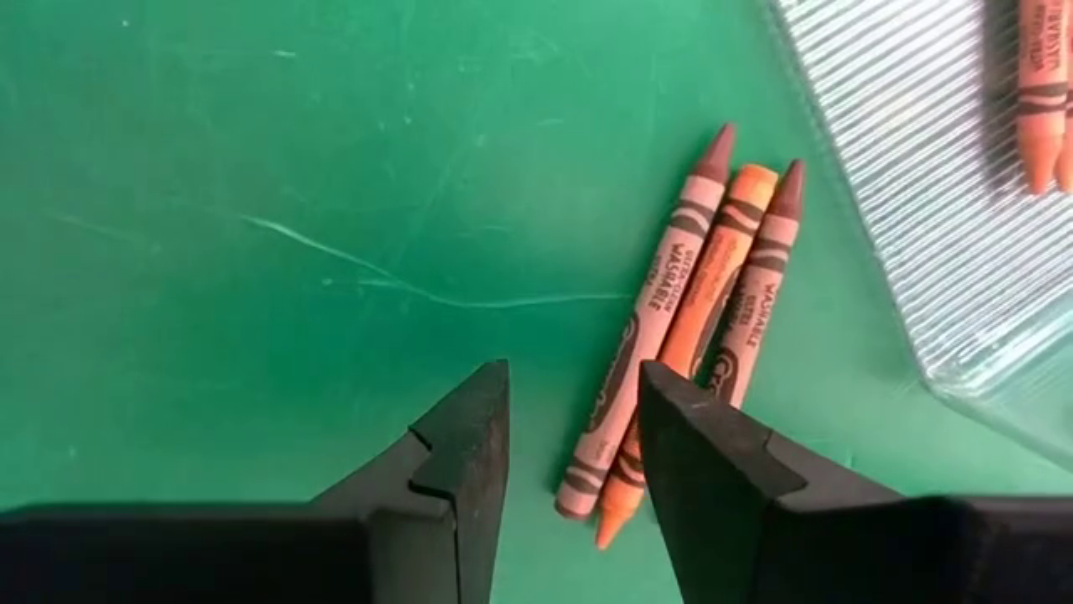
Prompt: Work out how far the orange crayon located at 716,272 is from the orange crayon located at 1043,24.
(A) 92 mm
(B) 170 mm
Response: (A)

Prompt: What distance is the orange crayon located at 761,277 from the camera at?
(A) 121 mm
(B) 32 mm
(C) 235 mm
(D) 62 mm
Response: (A)

